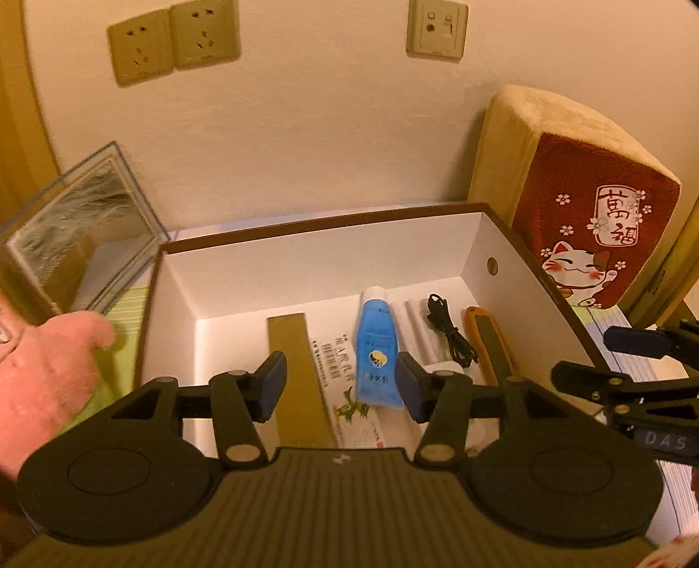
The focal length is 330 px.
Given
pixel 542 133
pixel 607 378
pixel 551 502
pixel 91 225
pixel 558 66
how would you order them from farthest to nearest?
1. pixel 558 66
2. pixel 91 225
3. pixel 542 133
4. pixel 607 378
5. pixel 551 502

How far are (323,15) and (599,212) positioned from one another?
1.277ft

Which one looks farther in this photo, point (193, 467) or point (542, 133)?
point (542, 133)

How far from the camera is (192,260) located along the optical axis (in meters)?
0.289

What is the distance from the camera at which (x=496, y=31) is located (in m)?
0.332

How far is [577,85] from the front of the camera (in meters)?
0.400

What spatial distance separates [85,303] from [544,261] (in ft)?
1.827

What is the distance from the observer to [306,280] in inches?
13.68

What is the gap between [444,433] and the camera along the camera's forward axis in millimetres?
67

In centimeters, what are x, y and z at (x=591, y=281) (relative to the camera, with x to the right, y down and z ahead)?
(31.4, -0.2, 34.5)

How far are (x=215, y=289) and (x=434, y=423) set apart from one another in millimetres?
299

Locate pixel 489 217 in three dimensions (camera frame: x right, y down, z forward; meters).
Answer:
(0.151, -0.071, 0.329)

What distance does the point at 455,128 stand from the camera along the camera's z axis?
44.4cm

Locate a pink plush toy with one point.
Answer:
(44, 373)

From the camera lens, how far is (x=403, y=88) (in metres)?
0.388

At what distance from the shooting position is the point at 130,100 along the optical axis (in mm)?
304

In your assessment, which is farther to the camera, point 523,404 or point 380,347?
point 380,347

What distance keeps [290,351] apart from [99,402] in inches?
7.41
